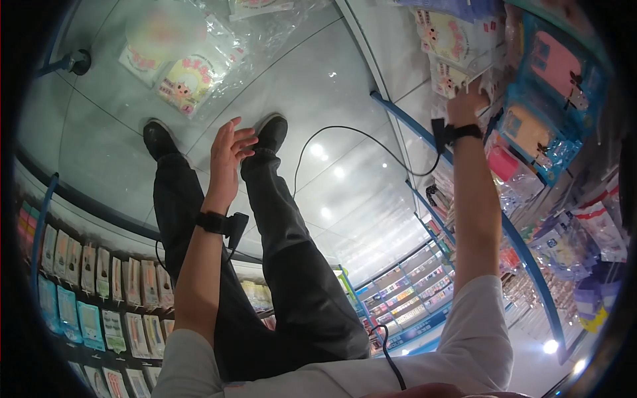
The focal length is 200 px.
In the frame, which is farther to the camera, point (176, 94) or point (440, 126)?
point (176, 94)

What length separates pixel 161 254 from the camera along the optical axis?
361mm

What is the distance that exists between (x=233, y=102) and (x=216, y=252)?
50.1cm

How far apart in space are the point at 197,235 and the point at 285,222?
9.27 inches

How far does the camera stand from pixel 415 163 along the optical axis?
1214 mm

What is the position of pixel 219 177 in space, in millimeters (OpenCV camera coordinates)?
(-184, -16, 322)

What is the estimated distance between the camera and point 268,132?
28.12 inches

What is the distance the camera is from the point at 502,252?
802mm

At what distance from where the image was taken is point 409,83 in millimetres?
703

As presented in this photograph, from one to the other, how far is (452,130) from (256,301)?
56.77 inches

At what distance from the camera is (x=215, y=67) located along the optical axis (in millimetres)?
439

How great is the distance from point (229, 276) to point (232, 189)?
23.9 centimetres

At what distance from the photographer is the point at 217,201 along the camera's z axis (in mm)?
328

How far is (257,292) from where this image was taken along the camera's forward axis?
4.124 ft

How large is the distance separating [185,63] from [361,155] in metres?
1.00

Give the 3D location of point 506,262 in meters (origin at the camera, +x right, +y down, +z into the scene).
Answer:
(1.016, 0.430, 0.739)

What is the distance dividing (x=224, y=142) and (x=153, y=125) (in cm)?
43.1

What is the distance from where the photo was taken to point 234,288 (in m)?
0.41

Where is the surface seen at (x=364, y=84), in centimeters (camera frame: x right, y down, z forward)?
(16.6, -43.7, 78.5)
